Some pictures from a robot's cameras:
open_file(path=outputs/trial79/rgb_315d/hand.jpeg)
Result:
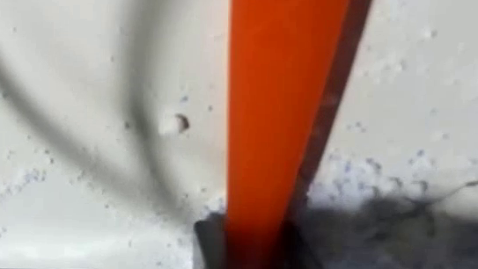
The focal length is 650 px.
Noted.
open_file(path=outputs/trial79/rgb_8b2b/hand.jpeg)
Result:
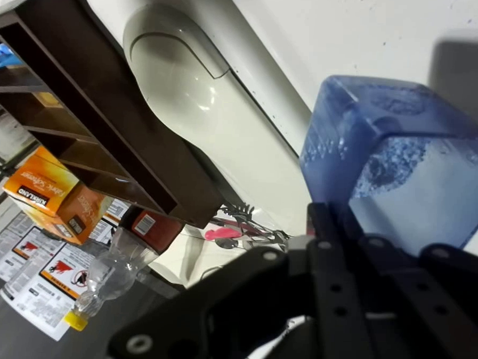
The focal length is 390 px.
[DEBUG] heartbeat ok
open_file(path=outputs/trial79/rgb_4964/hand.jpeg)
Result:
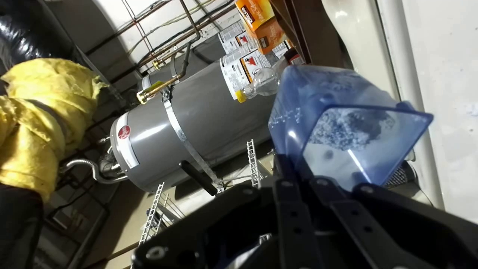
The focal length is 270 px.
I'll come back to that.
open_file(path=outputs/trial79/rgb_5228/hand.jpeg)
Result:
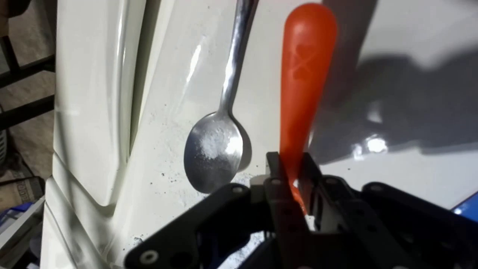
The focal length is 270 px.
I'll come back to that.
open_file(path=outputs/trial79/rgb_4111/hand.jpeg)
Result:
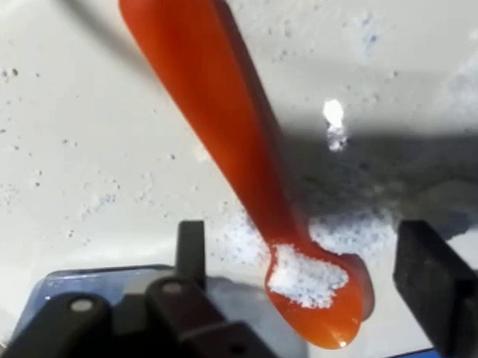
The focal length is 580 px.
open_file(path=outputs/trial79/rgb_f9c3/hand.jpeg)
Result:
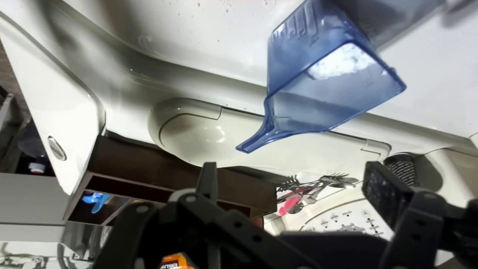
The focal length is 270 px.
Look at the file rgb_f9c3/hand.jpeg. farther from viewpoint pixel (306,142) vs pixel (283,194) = Pixel (283,194)
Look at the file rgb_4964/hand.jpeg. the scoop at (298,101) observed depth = 5.9 inches
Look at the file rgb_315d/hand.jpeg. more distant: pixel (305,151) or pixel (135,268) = Pixel (135,268)
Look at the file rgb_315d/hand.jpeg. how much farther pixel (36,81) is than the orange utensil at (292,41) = 1.1 inches
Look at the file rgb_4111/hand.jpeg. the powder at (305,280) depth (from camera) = 8.5 inches
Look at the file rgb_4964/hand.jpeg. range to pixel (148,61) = 86.5 inches
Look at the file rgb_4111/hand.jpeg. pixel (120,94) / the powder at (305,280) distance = 3.9 inches
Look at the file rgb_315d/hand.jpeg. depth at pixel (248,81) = 5.2 inches
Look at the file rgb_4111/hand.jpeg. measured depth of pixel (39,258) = 8.8 inches
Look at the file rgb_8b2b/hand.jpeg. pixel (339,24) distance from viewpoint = 8.7 inches
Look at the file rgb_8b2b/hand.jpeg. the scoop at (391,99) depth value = 5.9 inches
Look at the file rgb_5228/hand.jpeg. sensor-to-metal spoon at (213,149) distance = 7.5 inches
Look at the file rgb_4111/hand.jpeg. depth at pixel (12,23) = 6.0 inches
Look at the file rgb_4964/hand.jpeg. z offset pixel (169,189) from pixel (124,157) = 8.7 inches
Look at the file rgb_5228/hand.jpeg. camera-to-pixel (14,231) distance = 70.5 inches
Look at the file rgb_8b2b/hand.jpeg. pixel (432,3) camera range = 7.2 inches
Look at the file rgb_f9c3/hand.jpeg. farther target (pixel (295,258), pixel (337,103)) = Pixel (337,103)
